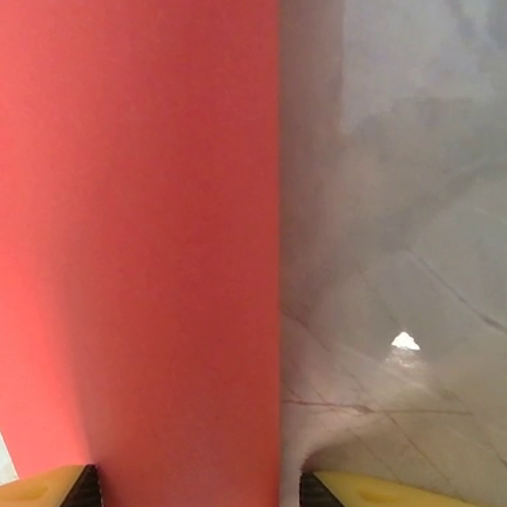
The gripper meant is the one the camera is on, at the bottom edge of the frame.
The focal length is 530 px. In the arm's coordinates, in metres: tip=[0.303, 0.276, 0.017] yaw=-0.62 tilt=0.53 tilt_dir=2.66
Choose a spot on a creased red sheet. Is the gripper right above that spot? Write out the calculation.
Creased red sheet: at (77, 116)
Spot straight below the gripper: (204, 490)
Gap right in the picture ≈ -0.018 m
Gap up in the picture ≈ 0.062 m
Picture right, in the arm's axes = (cos(yaw), sin(yaw)) = (cos(-0.62), sin(-0.62)) = (0.814, -0.581)
Picture up, in the arm's axes = (-sin(yaw), cos(yaw)) = (0.581, 0.814)
Move = gap right × picture right + gap up × picture up = -0.018 × (0.814, -0.581) + 0.062 × (0.581, 0.814) = (0.021, 0.061) m
Goal = tip + move = (0.303, 0.276) + (0.021, 0.061) = (0.324, 0.337) m
Length of the move = √(0.021² + 0.061²) = 0.065 m
Lined up (within 0.02 m)? 0.065 ≥ 0.02, so no
